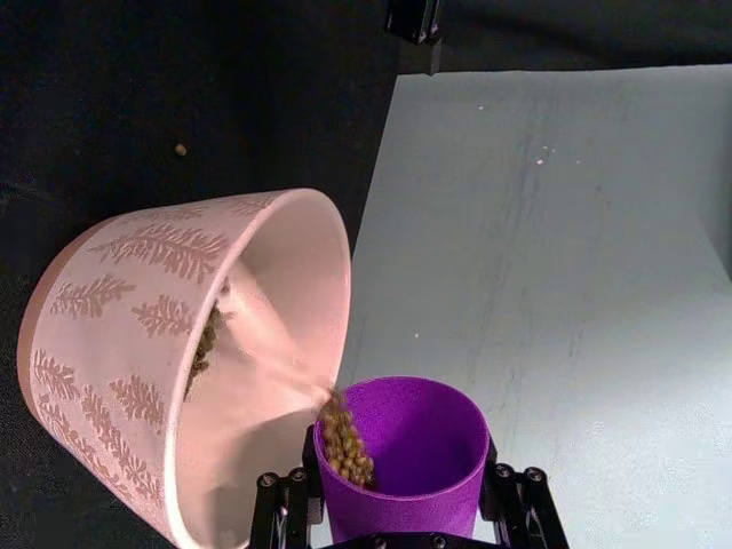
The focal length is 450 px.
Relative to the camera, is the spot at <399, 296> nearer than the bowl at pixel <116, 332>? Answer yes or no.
No
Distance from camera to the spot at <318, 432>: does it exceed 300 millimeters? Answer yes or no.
No
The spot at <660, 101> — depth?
Around 70.9 centimeters.
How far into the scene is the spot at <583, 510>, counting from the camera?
That's 62.8 centimeters.
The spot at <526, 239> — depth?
That's 71.4 centimeters.
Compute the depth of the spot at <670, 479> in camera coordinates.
Looks like 61.1 centimeters.
